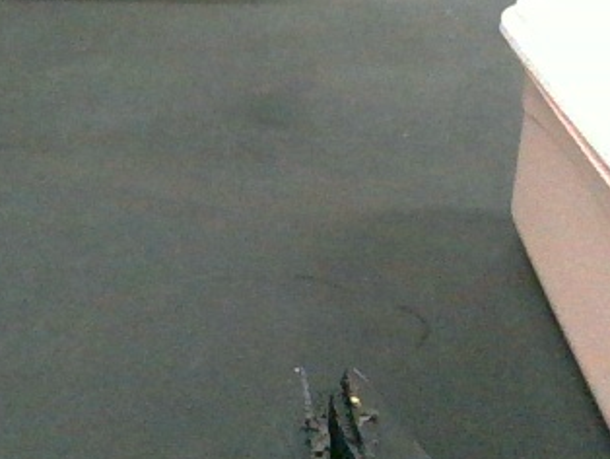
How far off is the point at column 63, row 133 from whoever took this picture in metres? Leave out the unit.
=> 0.690
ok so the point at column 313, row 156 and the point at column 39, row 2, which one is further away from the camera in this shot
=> point at column 39, row 2
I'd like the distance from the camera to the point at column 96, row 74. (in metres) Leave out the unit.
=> 0.817
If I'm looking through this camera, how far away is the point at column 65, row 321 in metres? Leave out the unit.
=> 0.455
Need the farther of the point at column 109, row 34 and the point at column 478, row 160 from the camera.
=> point at column 109, row 34
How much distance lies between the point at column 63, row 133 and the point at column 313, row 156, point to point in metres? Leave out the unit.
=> 0.227
